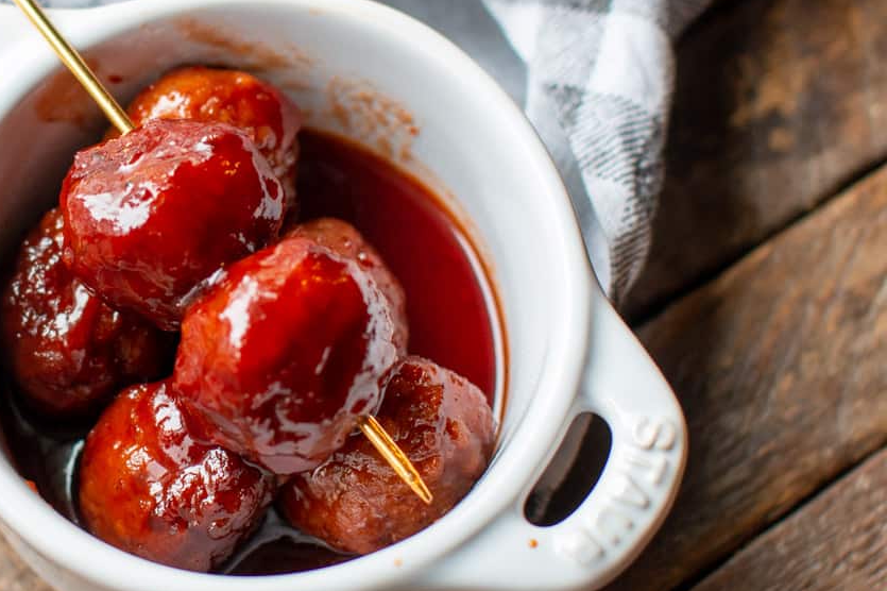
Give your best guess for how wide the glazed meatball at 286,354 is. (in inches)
1.2

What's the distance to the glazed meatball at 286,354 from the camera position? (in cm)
27.7

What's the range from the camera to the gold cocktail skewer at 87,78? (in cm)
30.6

